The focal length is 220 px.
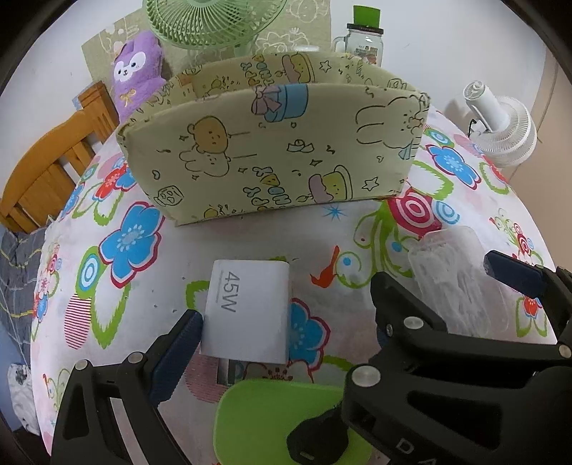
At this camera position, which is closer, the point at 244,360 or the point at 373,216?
the point at 244,360

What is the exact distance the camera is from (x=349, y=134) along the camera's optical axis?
11.0cm

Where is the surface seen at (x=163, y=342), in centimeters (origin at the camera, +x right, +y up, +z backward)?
(-5.3, -3.9, -7.6)

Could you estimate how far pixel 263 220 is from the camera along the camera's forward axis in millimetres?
167

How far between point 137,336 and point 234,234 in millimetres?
109

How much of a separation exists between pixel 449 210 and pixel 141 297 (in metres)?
0.28

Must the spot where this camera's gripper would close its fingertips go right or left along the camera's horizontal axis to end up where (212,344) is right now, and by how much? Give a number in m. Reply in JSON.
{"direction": "left", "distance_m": 0.039}

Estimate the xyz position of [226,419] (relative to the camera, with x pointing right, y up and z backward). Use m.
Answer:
(-0.035, -0.094, -0.092)

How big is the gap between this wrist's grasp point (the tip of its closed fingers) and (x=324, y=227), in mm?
66

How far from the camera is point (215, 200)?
14.8 centimetres

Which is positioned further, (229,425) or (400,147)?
(400,147)

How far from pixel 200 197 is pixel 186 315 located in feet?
0.27

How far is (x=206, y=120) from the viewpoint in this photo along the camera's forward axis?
0.09m

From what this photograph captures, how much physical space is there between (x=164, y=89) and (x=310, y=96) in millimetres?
143

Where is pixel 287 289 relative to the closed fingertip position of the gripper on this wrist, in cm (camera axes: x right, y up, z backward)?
(-0.1, 1.4, 1.3)

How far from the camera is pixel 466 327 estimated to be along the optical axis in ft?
0.33

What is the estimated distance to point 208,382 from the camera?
111 millimetres

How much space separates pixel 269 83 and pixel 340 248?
7.69 inches

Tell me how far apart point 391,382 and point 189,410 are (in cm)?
12.5

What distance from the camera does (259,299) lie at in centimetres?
11.2

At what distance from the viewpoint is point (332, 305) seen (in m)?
0.13

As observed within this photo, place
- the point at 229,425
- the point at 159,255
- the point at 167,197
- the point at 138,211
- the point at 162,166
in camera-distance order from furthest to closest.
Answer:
1. the point at 138,211
2. the point at 159,255
3. the point at 167,197
4. the point at 162,166
5. the point at 229,425

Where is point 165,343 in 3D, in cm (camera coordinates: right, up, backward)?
(-5.2, -3.9, -7.6)

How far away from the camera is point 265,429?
3.52 inches

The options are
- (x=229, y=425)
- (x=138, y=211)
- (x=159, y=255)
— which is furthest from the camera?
(x=138, y=211)

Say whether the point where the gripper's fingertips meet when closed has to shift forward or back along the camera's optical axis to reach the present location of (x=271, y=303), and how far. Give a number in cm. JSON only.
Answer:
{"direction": "back", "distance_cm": 2.0}
